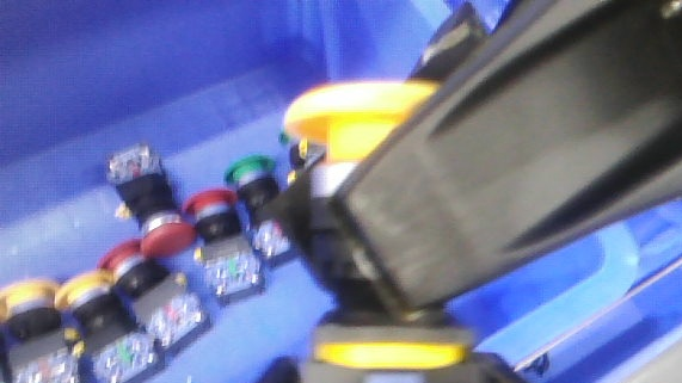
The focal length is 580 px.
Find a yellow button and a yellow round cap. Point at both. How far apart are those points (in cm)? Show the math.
Yellow button: at (389, 354), depth ≈ 10.0 cm
Yellow round cap: at (352, 110), depth ≈ 9.8 cm
Gap across the image ≈ 4.2 cm
Depth gap = 10.0 − 9.8 = 0.2 cm
Straight-line distance = √(gap across the image² + depth gap²) = √(4.2² + 0.2²) = 4.2 cm
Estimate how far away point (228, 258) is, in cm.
39.9
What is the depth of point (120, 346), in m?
0.370
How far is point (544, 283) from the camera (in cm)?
34.3
